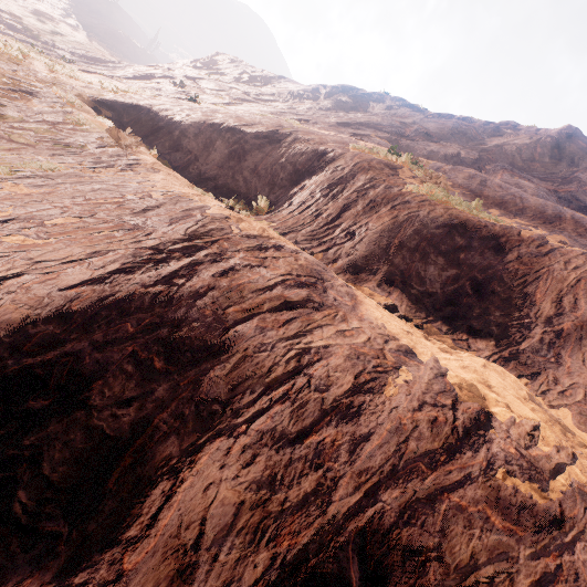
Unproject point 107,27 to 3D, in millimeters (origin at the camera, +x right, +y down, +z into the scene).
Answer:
(-36830, -52614, 70835)

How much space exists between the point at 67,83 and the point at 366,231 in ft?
41.7

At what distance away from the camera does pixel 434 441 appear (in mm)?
2827

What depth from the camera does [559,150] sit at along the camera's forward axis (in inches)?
1002

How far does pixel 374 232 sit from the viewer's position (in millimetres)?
8438

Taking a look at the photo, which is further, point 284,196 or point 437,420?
point 284,196

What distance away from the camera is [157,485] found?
2859 millimetres

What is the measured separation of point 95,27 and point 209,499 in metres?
93.6

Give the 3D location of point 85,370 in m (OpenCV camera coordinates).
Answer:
(-2.06, 0.77, 3.44)

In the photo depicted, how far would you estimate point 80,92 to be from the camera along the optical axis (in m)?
13.0

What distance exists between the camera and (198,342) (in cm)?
363

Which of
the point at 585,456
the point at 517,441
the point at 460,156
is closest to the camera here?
the point at 517,441

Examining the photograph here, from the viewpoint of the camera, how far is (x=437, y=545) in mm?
2364

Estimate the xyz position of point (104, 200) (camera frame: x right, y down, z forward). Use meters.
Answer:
(-3.45, -1.68, 6.43)

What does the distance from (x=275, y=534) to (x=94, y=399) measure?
6.85ft

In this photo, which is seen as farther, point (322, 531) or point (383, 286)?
point (383, 286)

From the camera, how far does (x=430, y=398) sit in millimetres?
3109

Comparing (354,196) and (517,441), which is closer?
(517,441)

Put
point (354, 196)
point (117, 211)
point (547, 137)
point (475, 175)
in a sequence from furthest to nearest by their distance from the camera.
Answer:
point (547, 137) → point (475, 175) → point (354, 196) → point (117, 211)

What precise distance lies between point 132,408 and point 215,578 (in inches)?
63.5

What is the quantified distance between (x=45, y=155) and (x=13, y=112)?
255cm

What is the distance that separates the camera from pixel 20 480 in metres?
2.85

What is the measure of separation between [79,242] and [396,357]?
4.31m
